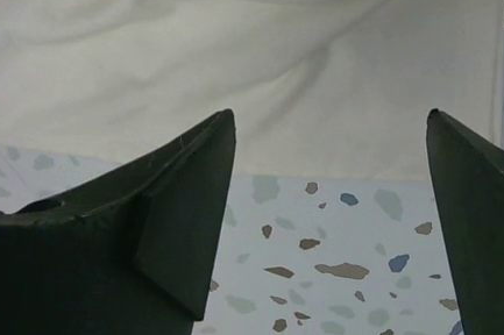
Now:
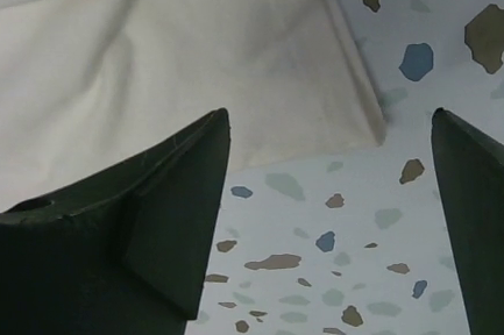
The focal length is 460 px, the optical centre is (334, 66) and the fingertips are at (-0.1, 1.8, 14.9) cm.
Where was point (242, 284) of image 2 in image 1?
[303, 283]
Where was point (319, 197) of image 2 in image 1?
[412, 221]
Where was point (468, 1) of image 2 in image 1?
out of view
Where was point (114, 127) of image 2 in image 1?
[282, 114]
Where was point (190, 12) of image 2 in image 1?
[388, 46]
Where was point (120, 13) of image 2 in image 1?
[340, 32]
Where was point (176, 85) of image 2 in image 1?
[344, 96]
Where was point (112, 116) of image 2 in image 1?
[285, 105]
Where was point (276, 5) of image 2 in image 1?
[458, 60]
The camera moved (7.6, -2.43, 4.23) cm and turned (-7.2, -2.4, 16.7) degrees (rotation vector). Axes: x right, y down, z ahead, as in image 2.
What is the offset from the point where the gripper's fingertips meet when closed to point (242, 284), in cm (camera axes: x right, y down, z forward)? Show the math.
Match in image 1: (303, 283)
Lens distortion: small
With the camera's turn undone = (303, 283) rotated by (7.2, 2.4, -16.7) degrees = (376, 214)
Shift in x = 376 - 242 = 134 px
Pixels from centre = 376 - 334 = 42 px
Depth = (focal length * move right - pixels from centre * move ahead) / shift = (460 * 7.6 - 42 * 4.23) / 134 = (3496 - 177.66) / 134 = 3318.34 / 134 = 24.8 cm
Right of the camera ~ -5.0 cm
Down from the camera ~ 11.9 cm
From the fingertips = (right, down, depth) - fingertips = (-5.0, 11.9, 24.8) - (-0.1, 1.8, 14.9) = (-4.9, 10.1, 9.9) cm
Between the fingers? no
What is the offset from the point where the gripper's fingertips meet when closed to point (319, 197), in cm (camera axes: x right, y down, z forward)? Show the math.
Match in image 1: (412, 221)
Lens distortion: small
With the camera's turn undone = (412, 221) rotated by (7.2, 2.4, -16.7) degrees = (461, 130)
Shift in x = 461 - 319 = 142 px
Pixels from centre = 461 - 334 = 127 px
Depth = (focal length * move right - pixels from centre * move ahead) / shift = (460 * 7.6 - 127 * 4.23) / 142 = (3496 - 537.21) / 142 = 2958.79 / 142 = 20.8 cm
Right of the camera = (x - centre x) * depth / focal length = (319 - 334) * 20.8 / 460 = -0.7 cm
Down from the camera = (y - centre y) * depth / focal length = (197 - 66) * 20.8 / 460 = 5.9 cm
From the fingertips = (right, down, depth) - fingertips = (-0.7, 5.9, 20.8) - (-0.1, 1.8, 14.9) = (-0.6, 4.1, 5.9) cm
Between the fingers? no
